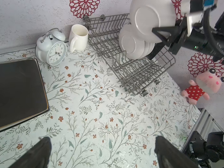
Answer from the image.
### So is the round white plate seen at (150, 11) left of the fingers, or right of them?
right

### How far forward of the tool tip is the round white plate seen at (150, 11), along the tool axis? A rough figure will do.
roughly 34 centimeters

